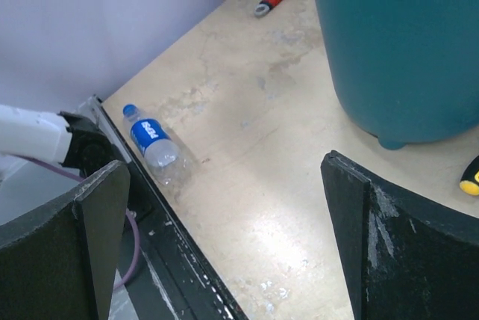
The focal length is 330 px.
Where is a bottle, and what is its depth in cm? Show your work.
Pixel: (158, 149)
Edge pixels: (139, 150), (167, 134)
Apparent span = sqrt((167 - 139)**2 + (150 - 134)**2) = 32 px
Actual span ~ 5.2 cm
Depth = focal length * actual span / apparent span = 330 * 5.2 / 32 = 53.6 cm
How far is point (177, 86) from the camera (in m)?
0.651
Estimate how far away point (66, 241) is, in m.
0.094
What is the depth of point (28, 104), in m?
0.633
